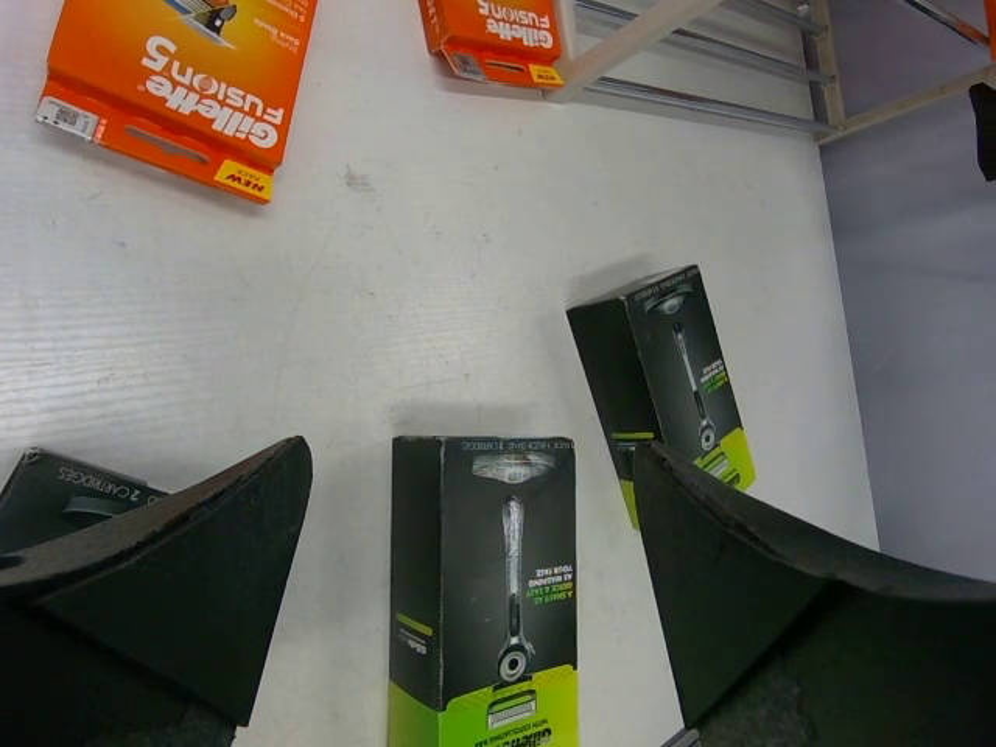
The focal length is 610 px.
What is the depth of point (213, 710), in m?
0.10
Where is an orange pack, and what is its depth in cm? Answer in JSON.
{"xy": [178, 84], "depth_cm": 27.9}
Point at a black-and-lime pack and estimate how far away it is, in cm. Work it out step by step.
Location: (483, 514)
Endpoints: (391, 592), (575, 592)
Apparent size = 575 − 391 = 184 px
Physical size ≈ 10.7 cm
Distance = focal length × physical size ÷ apparent size = 610 × 10.7 ÷ 184 = 35.5 cm
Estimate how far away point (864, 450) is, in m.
0.75
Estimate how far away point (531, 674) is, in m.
0.34
